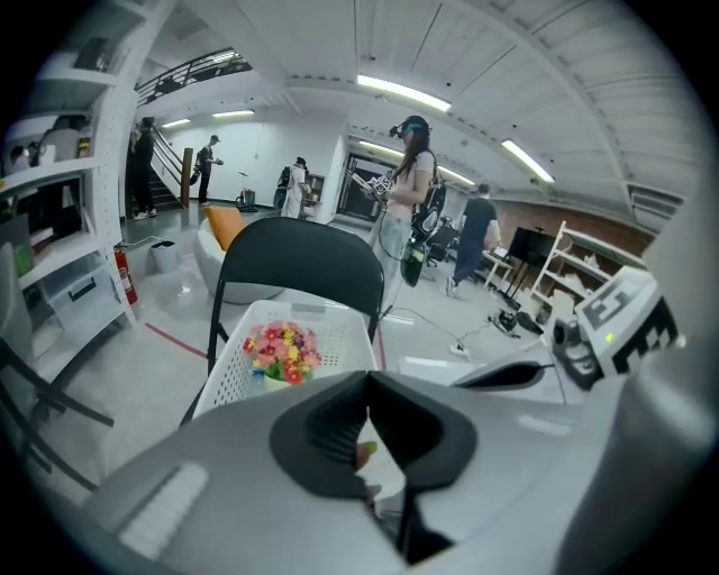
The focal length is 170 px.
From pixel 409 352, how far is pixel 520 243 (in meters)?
3.90

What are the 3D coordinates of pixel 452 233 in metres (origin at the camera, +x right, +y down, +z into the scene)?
(1.489, -0.947, 2.643)

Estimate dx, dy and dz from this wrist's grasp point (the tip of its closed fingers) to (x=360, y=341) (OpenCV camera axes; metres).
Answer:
(-0.019, 0.066, 0.255)

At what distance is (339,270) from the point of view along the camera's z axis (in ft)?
1.39

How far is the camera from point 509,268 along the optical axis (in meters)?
3.39

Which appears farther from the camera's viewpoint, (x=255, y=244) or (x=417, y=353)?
(x=417, y=353)

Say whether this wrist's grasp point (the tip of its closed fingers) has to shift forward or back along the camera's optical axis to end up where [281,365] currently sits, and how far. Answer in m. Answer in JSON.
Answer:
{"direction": "forward", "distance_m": 0.187}

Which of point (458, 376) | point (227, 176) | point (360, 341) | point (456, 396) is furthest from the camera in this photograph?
point (227, 176)

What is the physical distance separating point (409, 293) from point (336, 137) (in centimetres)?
369.7

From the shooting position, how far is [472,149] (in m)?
2.73

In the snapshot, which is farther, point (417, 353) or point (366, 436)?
point (417, 353)

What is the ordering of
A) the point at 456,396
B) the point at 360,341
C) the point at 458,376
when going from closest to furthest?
the point at 456,396 < the point at 360,341 < the point at 458,376

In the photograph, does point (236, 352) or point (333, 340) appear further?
point (333, 340)

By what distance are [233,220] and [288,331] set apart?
1.41 metres

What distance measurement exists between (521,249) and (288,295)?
449.7 cm

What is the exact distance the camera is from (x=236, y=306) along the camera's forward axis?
3.646ft

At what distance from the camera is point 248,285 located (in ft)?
3.48

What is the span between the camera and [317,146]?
9.969 ft

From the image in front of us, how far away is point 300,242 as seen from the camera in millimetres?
406

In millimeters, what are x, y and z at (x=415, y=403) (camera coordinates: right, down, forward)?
(23, 54, 68)

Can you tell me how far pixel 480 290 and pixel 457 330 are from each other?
2.31 metres

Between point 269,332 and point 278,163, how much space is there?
445.9cm

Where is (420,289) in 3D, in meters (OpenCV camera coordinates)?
(0.803, 0.014, 2.380)

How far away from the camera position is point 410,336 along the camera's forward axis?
1.38 m

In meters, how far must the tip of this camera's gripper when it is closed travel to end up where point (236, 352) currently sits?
0.28

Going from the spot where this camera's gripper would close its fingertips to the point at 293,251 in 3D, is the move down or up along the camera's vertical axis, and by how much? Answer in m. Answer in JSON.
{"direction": "up", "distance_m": 0.147}

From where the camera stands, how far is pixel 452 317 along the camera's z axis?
187.7cm
